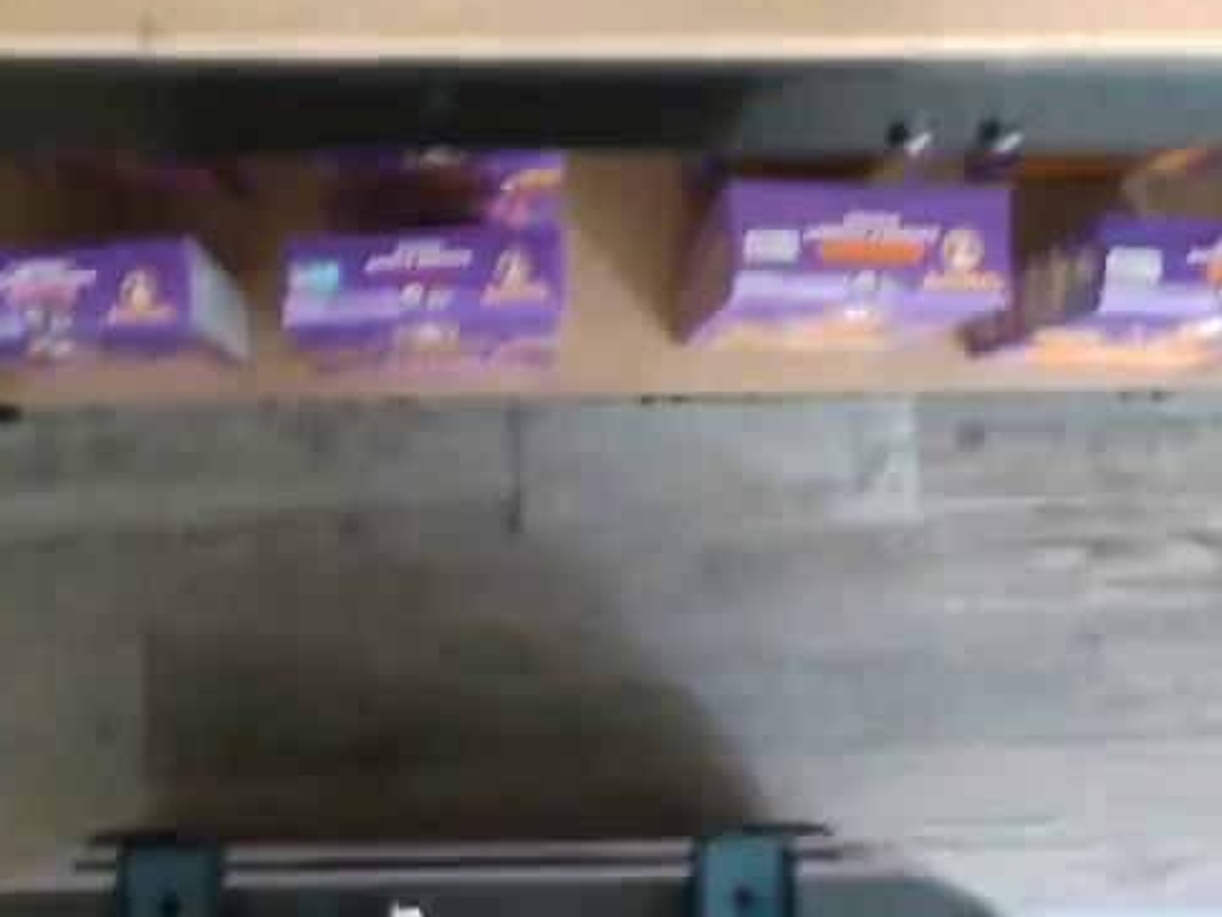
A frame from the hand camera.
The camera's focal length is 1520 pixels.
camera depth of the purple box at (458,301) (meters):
0.75
